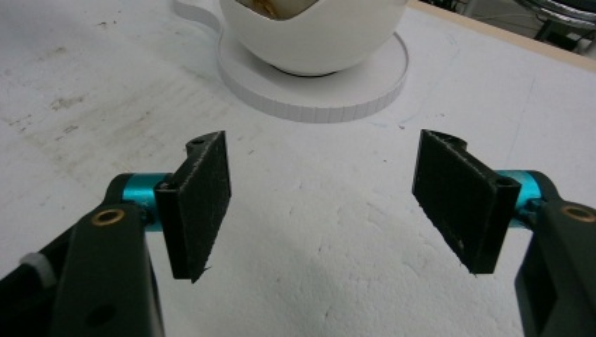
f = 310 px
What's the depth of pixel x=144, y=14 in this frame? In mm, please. 312 mm
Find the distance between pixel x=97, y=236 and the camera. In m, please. 0.064 m
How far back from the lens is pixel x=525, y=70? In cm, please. 28.5 cm
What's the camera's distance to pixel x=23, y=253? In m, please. 0.156 m
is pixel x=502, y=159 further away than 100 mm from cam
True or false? true
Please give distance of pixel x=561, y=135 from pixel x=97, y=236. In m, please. 0.300 m
